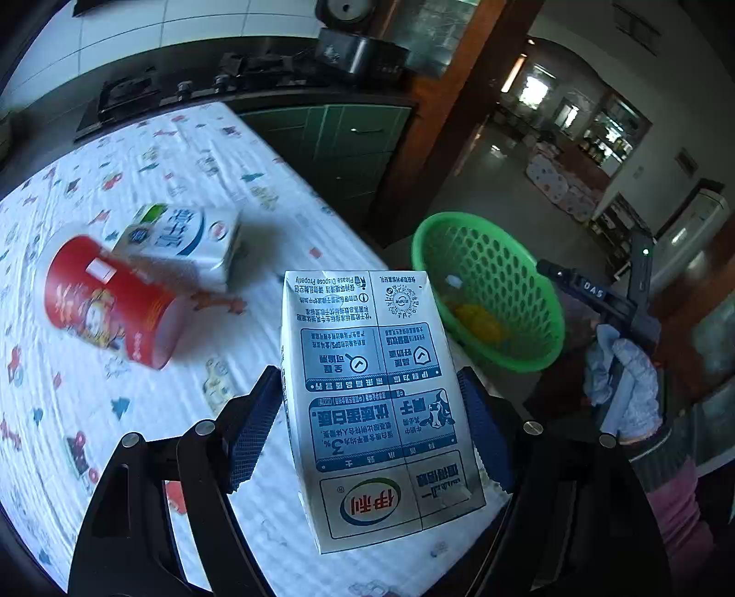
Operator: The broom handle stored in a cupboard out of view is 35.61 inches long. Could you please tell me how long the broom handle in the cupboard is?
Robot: 35.61 inches
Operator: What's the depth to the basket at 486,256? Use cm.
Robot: The z-distance from the camera to the basket at 486,256 is 48.0 centimetres.
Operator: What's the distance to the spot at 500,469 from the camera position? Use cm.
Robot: The camera is separated from the spot at 500,469 by 6.7 centimetres.
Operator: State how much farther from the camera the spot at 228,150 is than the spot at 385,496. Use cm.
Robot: The spot at 228,150 is more remote from the camera than the spot at 385,496 by 25.7 centimetres.
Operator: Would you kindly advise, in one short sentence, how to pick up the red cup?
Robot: Grip it gently around its sides so that it isn't crushed.
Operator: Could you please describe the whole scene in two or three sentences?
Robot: This is a kitchen with a table covered by a white patterned cloth, and a stove on a dark counter with green cabinets below. Various containers are near the table, and a green basket sits beyond its edge. On the right, a gloved hand holds a black device, and another room is visible through an opening behind.
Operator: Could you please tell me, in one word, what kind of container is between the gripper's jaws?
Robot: Carton
